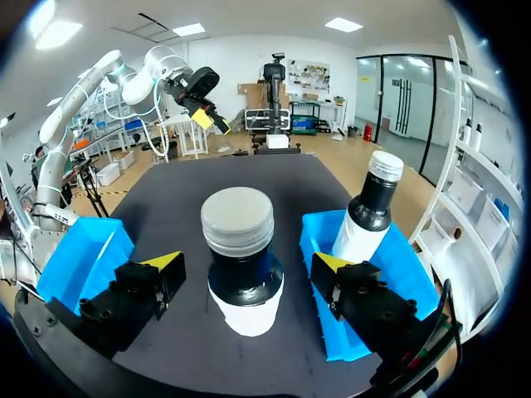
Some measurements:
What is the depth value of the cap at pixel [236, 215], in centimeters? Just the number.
8.8
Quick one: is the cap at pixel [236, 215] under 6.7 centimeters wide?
yes
